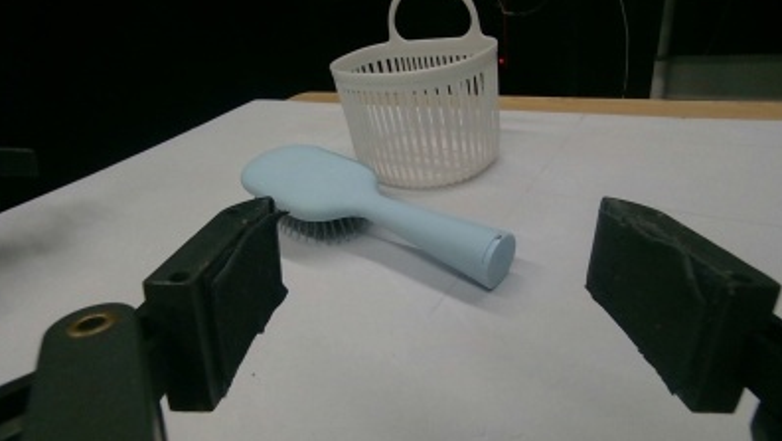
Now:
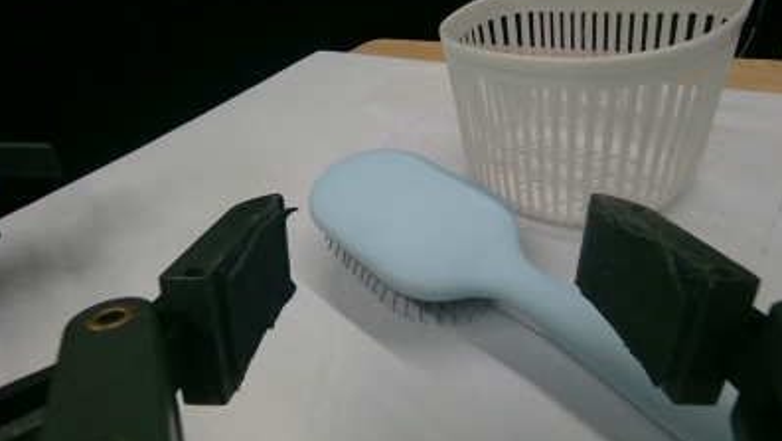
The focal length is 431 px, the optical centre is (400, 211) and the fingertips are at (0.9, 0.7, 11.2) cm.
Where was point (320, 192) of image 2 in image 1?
[250, 171]
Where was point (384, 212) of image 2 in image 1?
[291, 176]
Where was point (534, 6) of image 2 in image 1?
[397, 54]
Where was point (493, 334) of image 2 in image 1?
[365, 246]
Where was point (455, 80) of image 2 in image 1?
[342, 96]
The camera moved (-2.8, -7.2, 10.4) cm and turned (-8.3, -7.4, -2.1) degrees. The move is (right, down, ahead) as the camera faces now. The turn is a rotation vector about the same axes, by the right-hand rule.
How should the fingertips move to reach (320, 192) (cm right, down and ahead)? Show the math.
Same point in image 1: (250, 171)
Lens distortion: small
Without the rotation = (250, 171) rotated by (8.3, 7.4, 2.1) degrees = (310, 105)
Shift in y = 105 - 192 = -87 px
Pixels from centre = 105 - 211 = -106 px
Depth = (focal length × move down - pixels from centre × move ahead) / shift = (431 × (-7.2) - (-106) × 10.4) / (-87) = (-3103.2 - (-1102.4)) / (-87) = -2000.8 / (-87) = 23.0 cm
Right of the camera = (x - centre x) × depth / focal length = (320 - 400) × 23.0 / 431 = -4.3 cm
Down from the camera = (y - centre y) × depth / focal length = (192 - 211) × 23.0 / 431 = -1.0 cm
Offset = (right, down, depth) - fingertips = (-4.3, -1.0, 23.0) - (0.9, 0.7, 11.2) = (-5.2, -1.7, 11.8) cm
Would the fingertips close on that exact spot? no
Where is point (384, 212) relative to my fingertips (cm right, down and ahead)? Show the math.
Same point in image 1: (291, 176)
Lens distortion: small
Without the rotation = (291, 176) rotated by (8.3, 7.4, 2.1) degrees = (349, 111)
Shift in y = 111 - 212 = -101 px
Pixels from centre = 111 - 211 = -100 px
Depth = (focal length × move down - pixels from centre × move ahead) / shift = (431 × (-7.2) - (-100) × 10.4) / (-101) = (-3103.2 - (-1040)) / (-101) = -2063.2 / (-101) = 20.4 cm
Right of the camera = (x - centre x) × depth / focal length = (384 - 400) × 20.4 / 431 = -0.8 cm
Down from the camera = (y - centre y) × depth / focal length = (212 - 211) × 20.4 / 431 = 0.0 cm
Offset = (right, down, depth) - fingertips = (-0.8, 0.0, 20.4) - (0.9, 0.7, 11.2) = (-1.7, -0.7, 9.2) cm
Would the fingertips close on that exact spot? no
